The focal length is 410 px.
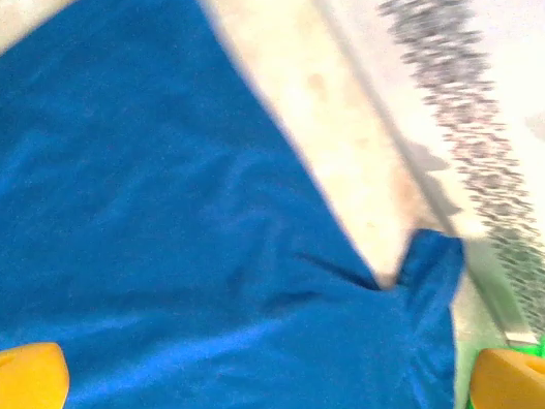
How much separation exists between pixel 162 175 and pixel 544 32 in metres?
0.361

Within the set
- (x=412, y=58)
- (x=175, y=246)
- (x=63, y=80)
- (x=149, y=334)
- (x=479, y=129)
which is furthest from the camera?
(x=479, y=129)

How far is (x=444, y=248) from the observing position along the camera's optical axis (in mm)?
527

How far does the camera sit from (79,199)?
21.3 cm

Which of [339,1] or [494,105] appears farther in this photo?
[494,105]

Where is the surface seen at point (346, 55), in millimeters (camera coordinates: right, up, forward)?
(77, 154, 425)

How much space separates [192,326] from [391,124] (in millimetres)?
352

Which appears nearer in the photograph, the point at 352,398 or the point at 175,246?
the point at 175,246

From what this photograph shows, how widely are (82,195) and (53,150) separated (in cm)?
2.7

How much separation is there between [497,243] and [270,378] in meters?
0.476

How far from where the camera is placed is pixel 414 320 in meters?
0.479

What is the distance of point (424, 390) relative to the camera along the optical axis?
49.2 cm

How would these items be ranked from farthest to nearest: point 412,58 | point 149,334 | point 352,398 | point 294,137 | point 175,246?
1. point 412,58
2. point 352,398
3. point 294,137
4. point 175,246
5. point 149,334

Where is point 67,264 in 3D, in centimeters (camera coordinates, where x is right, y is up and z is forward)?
(-10.6, -3.1, 20.6)

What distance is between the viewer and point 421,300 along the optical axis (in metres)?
0.490

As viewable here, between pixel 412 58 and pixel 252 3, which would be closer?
pixel 252 3

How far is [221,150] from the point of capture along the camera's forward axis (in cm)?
28.2

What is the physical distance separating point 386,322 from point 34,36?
397 millimetres

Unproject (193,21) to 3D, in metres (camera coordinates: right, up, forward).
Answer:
(-0.052, 0.121, 0.271)

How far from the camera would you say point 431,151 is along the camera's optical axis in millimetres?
527

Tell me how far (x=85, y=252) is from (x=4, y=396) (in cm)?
15.0

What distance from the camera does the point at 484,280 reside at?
2.326 ft

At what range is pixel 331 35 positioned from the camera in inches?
15.85
